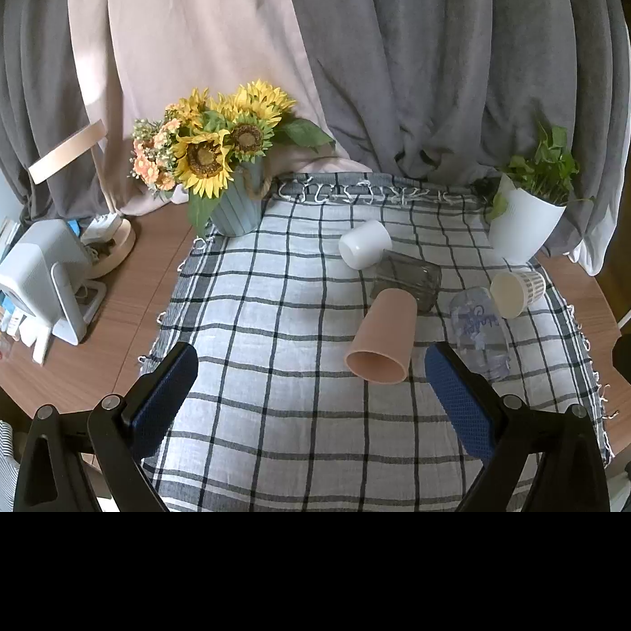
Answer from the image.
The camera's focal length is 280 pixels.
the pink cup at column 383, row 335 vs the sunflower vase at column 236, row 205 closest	the pink cup
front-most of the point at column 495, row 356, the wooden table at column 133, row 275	the point at column 495, row 356
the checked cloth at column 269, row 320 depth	37.9 cm
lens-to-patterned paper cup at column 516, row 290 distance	32.8 cm
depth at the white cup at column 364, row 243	40.9 cm
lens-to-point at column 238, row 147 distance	33.6 cm
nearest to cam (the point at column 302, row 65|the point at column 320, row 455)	the point at column 320, row 455
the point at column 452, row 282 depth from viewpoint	41.7 cm
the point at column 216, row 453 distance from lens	24.4 cm
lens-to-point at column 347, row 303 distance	39.7 cm
